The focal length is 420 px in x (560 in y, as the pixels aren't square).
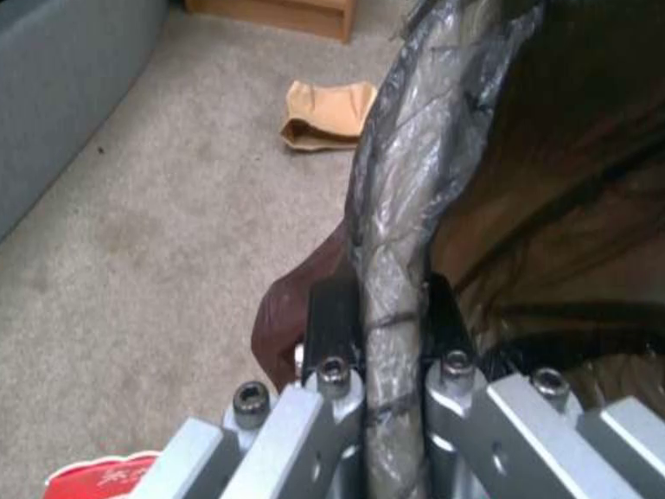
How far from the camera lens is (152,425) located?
430mm

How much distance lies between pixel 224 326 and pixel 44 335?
0.647 feet

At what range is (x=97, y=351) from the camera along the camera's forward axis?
47.3 centimetres

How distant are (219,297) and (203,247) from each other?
0.073m

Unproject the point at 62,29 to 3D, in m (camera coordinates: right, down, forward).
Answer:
(-0.377, -0.231, 0.594)

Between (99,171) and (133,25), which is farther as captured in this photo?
(133,25)

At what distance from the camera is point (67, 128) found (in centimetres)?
62.9

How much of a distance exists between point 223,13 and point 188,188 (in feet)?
1.759

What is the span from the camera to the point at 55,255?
1.789ft

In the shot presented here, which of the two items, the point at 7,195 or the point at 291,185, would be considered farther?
the point at 291,185

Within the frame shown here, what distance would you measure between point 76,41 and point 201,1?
47.3cm

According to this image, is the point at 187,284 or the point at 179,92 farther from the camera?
the point at 179,92

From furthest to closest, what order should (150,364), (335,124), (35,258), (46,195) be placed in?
(335,124)
(46,195)
(35,258)
(150,364)

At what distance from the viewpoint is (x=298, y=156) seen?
28.77 inches

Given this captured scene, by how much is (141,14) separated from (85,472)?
65.3 centimetres

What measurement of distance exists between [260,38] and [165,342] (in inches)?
26.12

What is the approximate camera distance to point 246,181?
0.675 metres

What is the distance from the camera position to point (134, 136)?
70.9 cm

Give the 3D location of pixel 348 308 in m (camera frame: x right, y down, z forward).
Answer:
(0.005, 0.013, 0.129)

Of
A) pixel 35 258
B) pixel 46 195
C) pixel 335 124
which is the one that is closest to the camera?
pixel 35 258

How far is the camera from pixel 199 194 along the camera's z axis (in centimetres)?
64.6

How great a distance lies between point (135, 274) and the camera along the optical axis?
21.33 inches

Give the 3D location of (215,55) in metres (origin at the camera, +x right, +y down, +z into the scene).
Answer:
(-0.248, -0.309, 0.907)
